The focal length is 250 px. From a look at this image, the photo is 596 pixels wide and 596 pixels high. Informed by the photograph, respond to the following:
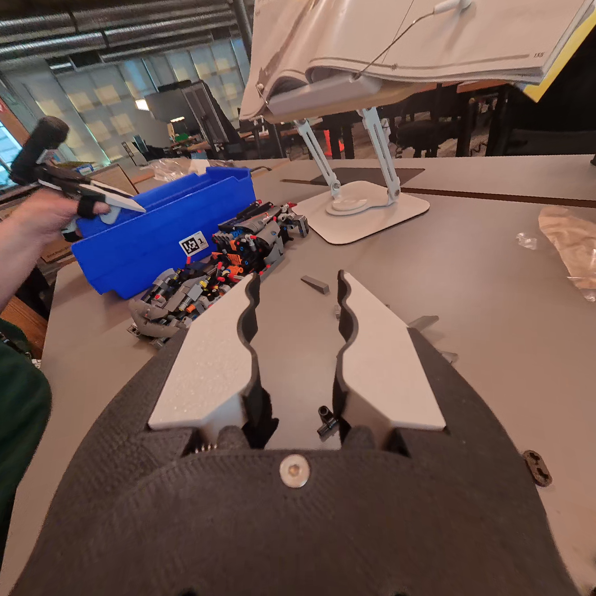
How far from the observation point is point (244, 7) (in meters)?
0.839

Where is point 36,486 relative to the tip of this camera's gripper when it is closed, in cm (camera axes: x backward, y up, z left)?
(-4.2, -16.2, 20.4)

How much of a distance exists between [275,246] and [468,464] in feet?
1.051

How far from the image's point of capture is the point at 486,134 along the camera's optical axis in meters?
2.524

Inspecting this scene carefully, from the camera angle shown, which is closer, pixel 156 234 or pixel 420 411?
pixel 420 411

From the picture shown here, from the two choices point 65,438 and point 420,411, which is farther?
point 65,438

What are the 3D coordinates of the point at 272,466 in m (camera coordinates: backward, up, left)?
(-0.050, -0.034, 0.005)

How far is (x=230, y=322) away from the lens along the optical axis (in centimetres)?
9.4

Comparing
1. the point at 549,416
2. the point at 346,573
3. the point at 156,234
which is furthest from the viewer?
the point at 156,234

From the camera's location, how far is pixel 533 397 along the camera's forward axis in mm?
155

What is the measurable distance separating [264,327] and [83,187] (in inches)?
17.14

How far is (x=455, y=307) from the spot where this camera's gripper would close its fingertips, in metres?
0.158

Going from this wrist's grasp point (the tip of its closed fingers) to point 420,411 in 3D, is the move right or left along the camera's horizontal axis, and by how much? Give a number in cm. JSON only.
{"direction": "right", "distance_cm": 3.1}

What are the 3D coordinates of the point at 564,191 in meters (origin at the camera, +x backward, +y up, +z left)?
(-0.316, 0.134, -0.336)

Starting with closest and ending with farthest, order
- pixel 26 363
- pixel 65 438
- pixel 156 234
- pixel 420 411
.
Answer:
pixel 420 411, pixel 65 438, pixel 26 363, pixel 156 234

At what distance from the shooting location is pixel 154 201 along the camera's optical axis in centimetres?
52.2

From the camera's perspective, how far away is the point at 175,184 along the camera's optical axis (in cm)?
53.4

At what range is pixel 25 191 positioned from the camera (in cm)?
56.3

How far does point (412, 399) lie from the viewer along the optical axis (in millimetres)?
68

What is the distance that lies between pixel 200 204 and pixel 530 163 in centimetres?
53.0

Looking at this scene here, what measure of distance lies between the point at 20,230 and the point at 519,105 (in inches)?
57.99

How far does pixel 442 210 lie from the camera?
359 millimetres

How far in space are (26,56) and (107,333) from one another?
708.3 centimetres

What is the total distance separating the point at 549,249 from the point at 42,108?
7843 millimetres

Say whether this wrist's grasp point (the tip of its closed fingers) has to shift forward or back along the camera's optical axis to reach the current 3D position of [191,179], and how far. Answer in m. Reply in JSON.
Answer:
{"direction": "forward", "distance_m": 0.398}

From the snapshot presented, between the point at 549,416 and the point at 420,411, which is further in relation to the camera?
the point at 549,416

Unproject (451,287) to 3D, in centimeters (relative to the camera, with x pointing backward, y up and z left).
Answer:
(-24.3, 1.0, -14.9)
